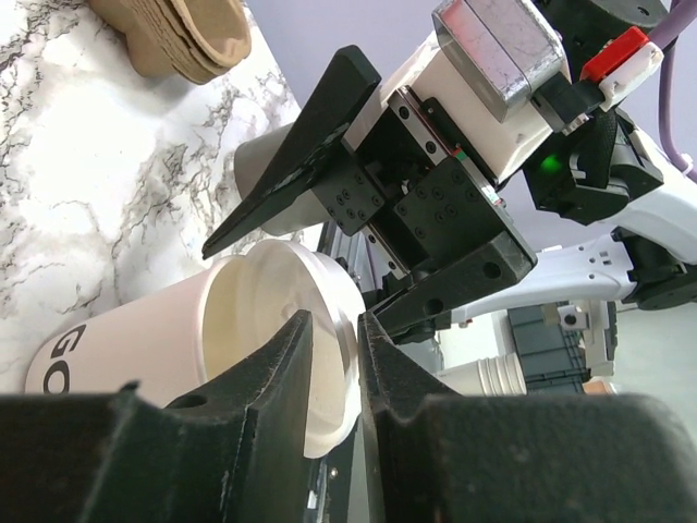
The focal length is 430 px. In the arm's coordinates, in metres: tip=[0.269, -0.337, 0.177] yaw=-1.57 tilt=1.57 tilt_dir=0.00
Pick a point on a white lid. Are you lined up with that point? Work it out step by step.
White lid: at (286, 278)
Where the gripper would land if lowered vertically: (35, 400)
Error right in the picture ≈ -0.002 m
Error up in the picture ≈ 0.025 m
Picture right, in the arm's axes = (cos(yaw), sin(yaw)) = (cos(-1.57), sin(-1.57)) = (0.001, -1.000)
Picture up, in the arm's axes = (-sin(yaw), cos(yaw)) = (1.000, 0.001)
Move = error right × picture right + error up × picture up = -0.002 × (0.001, -1.000) + 0.025 × (1.000, 0.001) = (0.025, 0.002) m
New position = tip + move = (0.269, -0.337) + (0.025, 0.002) = (0.294, -0.335) m
Distance to move = √(0.025² + 0.002²) = 0.025 m
Lined up (within 0.02 m)? 0.025 ≥ 0.02, so no
